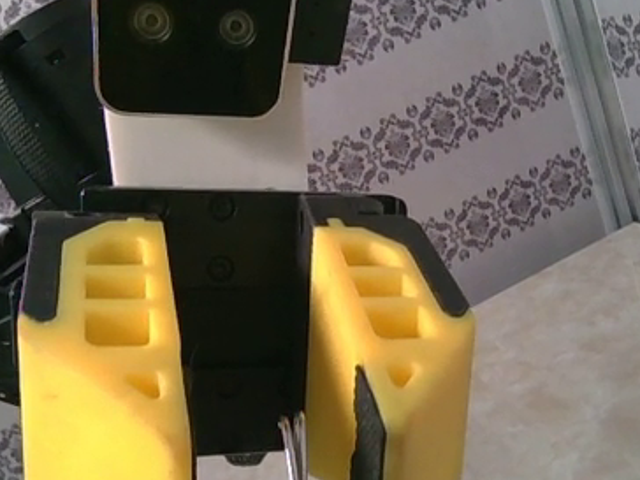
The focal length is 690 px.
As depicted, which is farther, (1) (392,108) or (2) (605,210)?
(2) (605,210)

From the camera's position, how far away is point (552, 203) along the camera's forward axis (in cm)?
87.6

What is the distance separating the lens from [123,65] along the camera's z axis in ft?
0.52

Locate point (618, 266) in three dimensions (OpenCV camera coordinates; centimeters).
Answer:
(32.7, 3.0, 76.9)

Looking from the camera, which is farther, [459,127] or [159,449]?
[459,127]

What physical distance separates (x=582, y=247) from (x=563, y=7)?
0.30 meters

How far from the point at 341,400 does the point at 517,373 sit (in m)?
0.57

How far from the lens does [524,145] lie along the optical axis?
0.85m

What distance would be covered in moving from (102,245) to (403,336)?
0.06 metres

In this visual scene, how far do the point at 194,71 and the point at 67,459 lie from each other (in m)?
0.09

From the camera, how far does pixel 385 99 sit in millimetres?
793

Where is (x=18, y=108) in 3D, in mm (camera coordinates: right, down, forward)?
(-97, -42, 220)

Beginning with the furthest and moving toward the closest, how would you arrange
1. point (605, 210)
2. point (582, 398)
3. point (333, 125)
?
1. point (605, 210)
2. point (333, 125)
3. point (582, 398)

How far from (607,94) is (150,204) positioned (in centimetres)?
78.8

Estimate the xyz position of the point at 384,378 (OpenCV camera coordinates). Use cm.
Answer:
(1.0, 2.2, 11.1)

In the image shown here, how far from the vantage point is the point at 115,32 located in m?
0.15

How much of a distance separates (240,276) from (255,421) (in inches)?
1.49

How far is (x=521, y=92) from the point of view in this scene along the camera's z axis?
834 millimetres

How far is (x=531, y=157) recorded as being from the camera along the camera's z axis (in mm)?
855

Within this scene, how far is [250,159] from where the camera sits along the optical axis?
0.17 metres

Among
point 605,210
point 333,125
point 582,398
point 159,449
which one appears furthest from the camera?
point 605,210

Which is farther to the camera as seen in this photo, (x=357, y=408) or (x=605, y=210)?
(x=605, y=210)

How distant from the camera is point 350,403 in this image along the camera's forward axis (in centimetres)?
12.1
